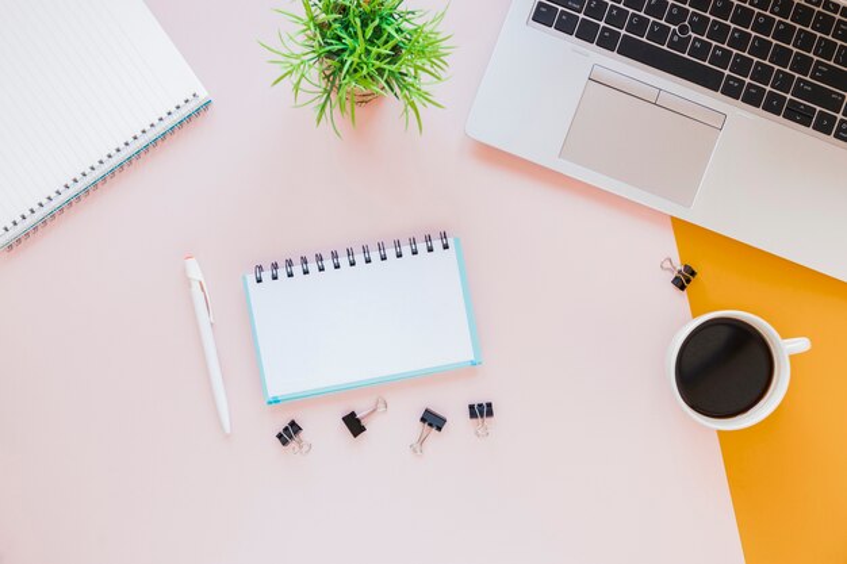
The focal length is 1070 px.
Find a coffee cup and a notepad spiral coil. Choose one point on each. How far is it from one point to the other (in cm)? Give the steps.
Coffee cup: at (731, 368), depth ≈ 79.8 cm
Notepad spiral coil: at (349, 260), depth ≈ 82.4 cm
Offset across the image ≈ 29.8 cm
Depth offset = 82.4 - 79.8 = 2.6 cm
Straight-line distance = √(offset across the image² + depth offset²) = √(29.8² + 2.6²) = 29.9 cm
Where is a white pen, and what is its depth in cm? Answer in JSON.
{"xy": [207, 337], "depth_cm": 82.7}
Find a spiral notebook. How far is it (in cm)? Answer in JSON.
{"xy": [360, 317], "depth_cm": 82.6}
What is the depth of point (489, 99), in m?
0.802
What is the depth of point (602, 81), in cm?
79.7
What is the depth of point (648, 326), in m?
0.840
